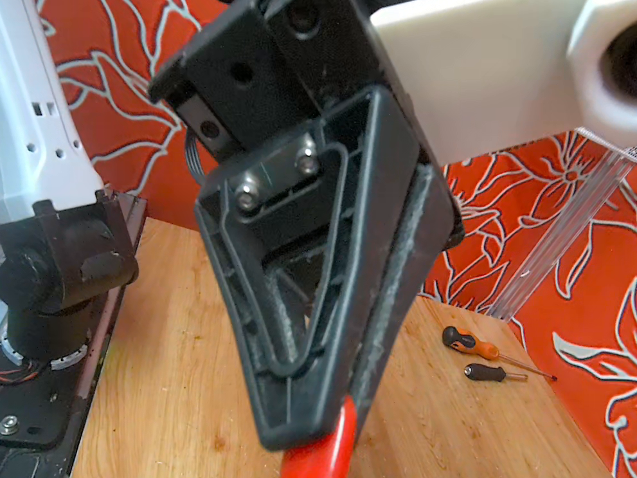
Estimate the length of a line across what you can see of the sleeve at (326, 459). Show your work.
Real size ≈ 1.2 cm
Edge pixels: (287, 452), (349, 464)
Size in pixels = √((349 − 287)² + (464 − 452)²) = 63 px
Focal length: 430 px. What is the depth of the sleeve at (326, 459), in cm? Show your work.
Depth = focal length × real size ÷ size in pixels = 430 × 1.2 ÷ 63 = 8.2 cm
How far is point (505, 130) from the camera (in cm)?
12.6
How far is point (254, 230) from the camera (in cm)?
12.0
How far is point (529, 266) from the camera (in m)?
0.890
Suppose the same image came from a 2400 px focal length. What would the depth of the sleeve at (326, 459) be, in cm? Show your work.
Depth = focal length × real size ÷ size in pixels = 2400 × 1.2 ÷ 63 = 45.7 cm
